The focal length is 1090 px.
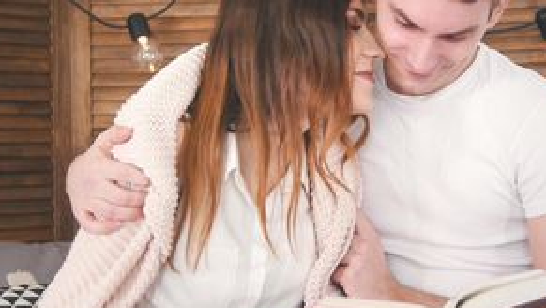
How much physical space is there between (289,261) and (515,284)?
1.36 feet

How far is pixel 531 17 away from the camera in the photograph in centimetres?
285

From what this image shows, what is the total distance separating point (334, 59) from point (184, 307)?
1.39ft

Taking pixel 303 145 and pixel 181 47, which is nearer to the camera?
pixel 303 145

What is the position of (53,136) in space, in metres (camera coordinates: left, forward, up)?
(0.59, 2.97, 0.05)

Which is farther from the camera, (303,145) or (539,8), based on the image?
(539,8)

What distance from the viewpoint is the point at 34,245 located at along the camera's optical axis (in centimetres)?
260

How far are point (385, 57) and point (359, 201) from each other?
0.91 ft

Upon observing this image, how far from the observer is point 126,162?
1553 millimetres

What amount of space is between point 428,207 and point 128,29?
135 centimetres

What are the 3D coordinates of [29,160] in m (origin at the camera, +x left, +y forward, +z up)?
(0.64, 2.92, -0.02)

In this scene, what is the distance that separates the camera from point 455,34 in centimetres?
168

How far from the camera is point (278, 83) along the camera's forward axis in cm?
158

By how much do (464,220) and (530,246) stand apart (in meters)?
0.13

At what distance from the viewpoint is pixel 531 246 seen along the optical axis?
1742 mm

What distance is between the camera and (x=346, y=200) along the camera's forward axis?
1607mm

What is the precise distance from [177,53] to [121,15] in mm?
185

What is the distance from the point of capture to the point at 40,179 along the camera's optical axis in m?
2.94

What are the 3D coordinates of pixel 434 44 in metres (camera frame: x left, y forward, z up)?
(-0.25, 1.68, 0.17)

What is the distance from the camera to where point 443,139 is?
5.89 ft

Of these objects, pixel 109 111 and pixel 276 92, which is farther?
pixel 109 111
